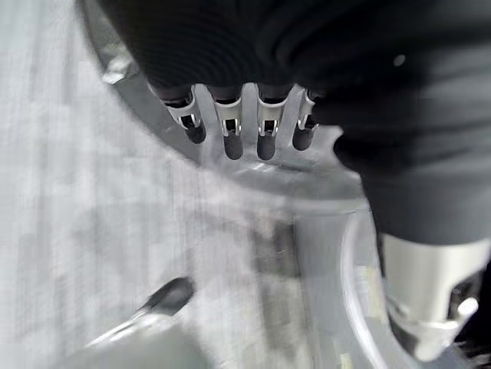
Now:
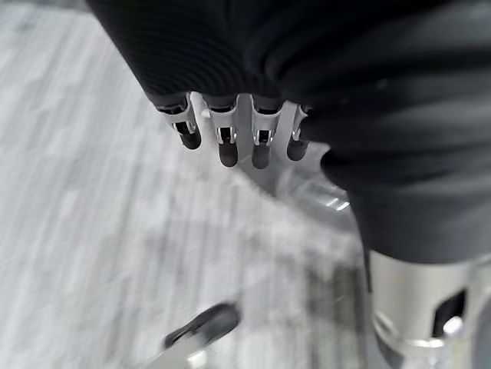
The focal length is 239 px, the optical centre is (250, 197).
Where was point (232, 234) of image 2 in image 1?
[173, 211]
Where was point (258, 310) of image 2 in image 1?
[210, 277]
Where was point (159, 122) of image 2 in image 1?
[62, 93]
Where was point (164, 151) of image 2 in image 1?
[76, 127]
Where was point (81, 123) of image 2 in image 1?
out of view
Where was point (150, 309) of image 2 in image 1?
[95, 301]
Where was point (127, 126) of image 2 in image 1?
[21, 100]
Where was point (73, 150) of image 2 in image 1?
out of view
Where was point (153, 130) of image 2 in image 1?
[56, 103]
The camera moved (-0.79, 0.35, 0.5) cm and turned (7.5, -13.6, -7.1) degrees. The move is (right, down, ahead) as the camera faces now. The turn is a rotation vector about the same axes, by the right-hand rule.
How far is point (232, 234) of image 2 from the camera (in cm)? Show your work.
In image 1: (173, 211)
Lens distortion: small
Corrected for the turn = (173, 211) rotated by (-7.5, 13.6, 7.1) degrees = (229, 236)
Shift in x = 229 - 232 = -3 px, too small to triangulate
Depth: about 59.0 cm
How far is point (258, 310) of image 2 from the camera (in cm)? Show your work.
In image 1: (210, 277)
Lens distortion: small
Corrected for the turn = (210, 277) rotated by (-7.5, 13.6, 7.1) degrees = (255, 310)
Shift in x = 255 - 258 = -3 px, too small to triangulate
Depth: about 55.3 cm
